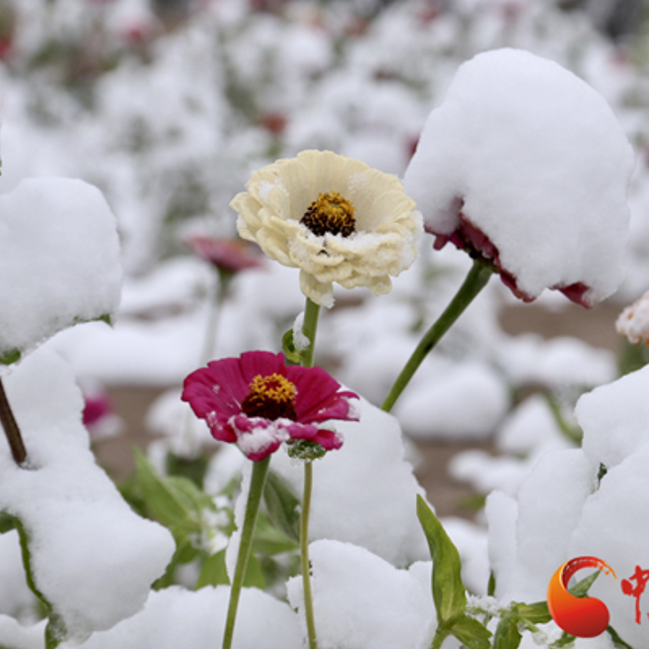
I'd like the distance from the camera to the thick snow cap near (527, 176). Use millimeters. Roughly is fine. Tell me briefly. Around 461 mm.
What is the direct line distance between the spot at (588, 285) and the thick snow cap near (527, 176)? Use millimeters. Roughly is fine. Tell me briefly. Just about 46 mm.
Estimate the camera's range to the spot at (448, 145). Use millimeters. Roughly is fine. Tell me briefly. About 470 mm.
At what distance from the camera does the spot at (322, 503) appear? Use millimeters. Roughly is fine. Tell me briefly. It's 492 mm away.
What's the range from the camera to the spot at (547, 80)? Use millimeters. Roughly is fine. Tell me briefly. Maybe 474 mm.
